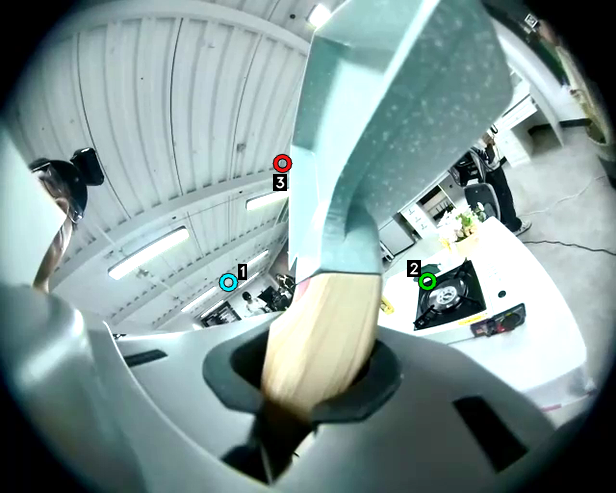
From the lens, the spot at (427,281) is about 0.47 m away.
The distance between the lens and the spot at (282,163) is 2.64 m.
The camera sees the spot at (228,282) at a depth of 4.59 m.
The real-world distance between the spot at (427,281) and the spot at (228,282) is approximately 5.29 m.
